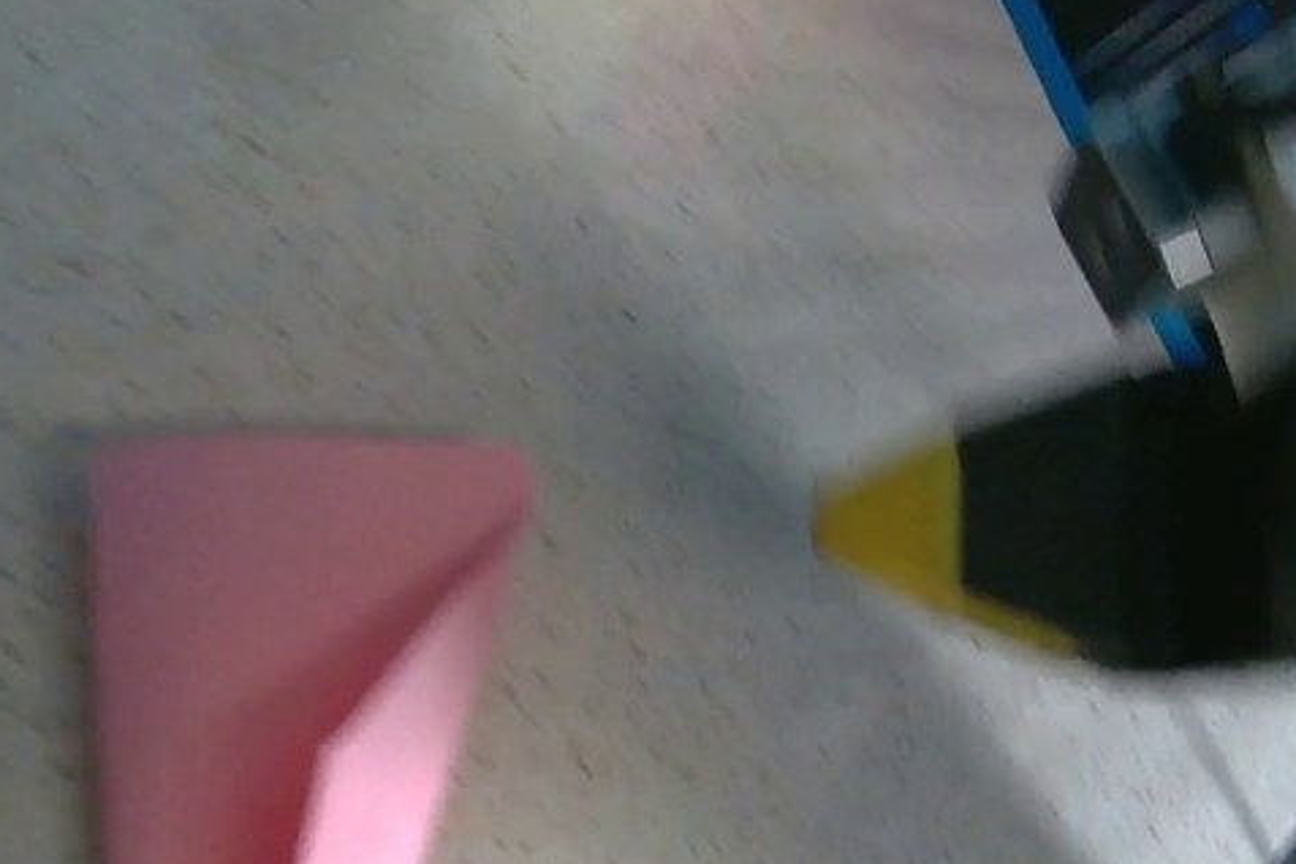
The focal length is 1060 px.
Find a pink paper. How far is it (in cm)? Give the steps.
Position in the image: (294, 588)
Edge pixels: (96, 722), (465, 722)
Apparent size = 465 - 96 = 369 px
Actual size: about 7.5 cm
Depth = focal length * actual size / apparent size = 1060 * 7.5 / 369 = 21.5 cm
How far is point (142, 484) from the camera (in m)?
0.215
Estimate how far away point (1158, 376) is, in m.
0.210
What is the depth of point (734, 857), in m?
0.282
